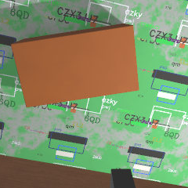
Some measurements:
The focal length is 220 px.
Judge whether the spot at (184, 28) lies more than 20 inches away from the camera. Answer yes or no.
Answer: No
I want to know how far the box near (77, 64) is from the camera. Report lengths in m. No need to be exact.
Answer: Roughly 0.34 metres
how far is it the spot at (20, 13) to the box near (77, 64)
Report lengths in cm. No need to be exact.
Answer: Roughly 15 centimetres
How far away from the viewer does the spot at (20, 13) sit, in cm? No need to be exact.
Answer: Roughly 39 centimetres
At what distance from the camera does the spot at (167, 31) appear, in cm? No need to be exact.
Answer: Roughly 41 centimetres
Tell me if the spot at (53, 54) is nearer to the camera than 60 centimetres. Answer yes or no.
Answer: Yes
